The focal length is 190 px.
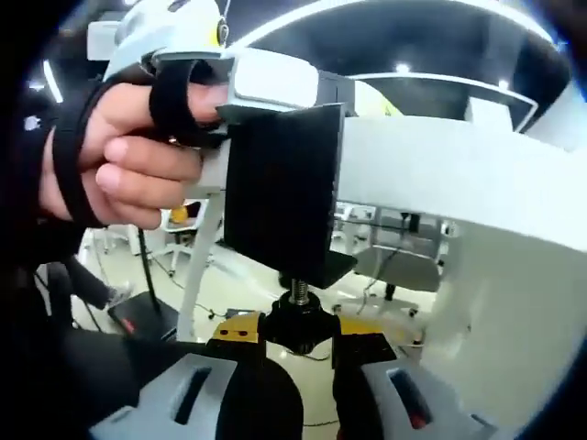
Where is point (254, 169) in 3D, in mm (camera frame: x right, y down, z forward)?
(-16, -17, 63)

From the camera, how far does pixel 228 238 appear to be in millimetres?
74

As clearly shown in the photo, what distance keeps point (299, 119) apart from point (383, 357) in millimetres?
90

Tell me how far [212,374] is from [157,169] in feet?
0.280

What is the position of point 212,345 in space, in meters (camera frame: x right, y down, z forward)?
(-0.038, 0.053, 0.064)

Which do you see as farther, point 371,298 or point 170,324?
point 371,298

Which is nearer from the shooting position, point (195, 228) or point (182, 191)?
point (182, 191)

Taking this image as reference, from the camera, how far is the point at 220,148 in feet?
0.258

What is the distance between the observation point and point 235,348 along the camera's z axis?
0.212 ft

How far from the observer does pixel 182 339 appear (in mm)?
619

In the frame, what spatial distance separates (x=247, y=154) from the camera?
65 millimetres

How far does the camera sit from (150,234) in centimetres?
140.5

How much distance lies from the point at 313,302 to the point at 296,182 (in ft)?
0.221

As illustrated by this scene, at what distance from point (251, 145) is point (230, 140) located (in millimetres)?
15

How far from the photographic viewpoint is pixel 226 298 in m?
1.179

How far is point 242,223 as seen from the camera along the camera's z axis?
0.223 ft

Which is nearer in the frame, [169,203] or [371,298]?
[169,203]

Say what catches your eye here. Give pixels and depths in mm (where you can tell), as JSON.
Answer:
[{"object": "black clamp fixture", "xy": [281, 189], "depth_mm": 56}, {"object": "black screw knob", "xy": [298, 322], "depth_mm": 88}, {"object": "white worktop", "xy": [459, 174]}]
